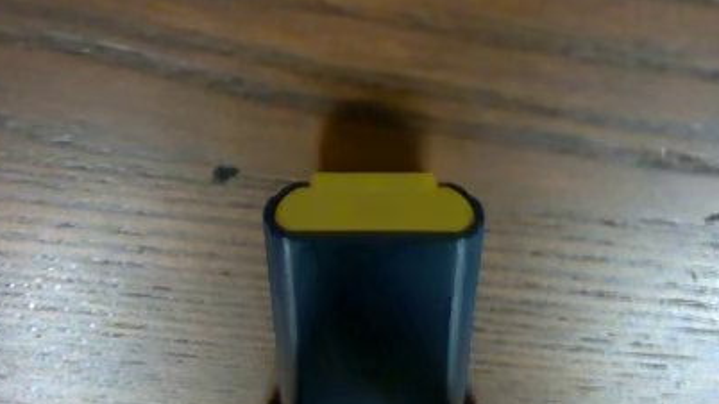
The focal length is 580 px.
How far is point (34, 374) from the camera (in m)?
0.09
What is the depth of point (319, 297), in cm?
6.4
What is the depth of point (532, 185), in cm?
7.5
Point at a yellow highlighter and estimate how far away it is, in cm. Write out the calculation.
Location: (372, 304)
Edges: (276, 362), (467, 362)
Apparent size = 467 − 276 = 191 px
Real size ≈ 2.3 cm
Distance = focal length × real size ÷ apparent size = 580 × 2.3 ÷ 191 = 7.0 cm
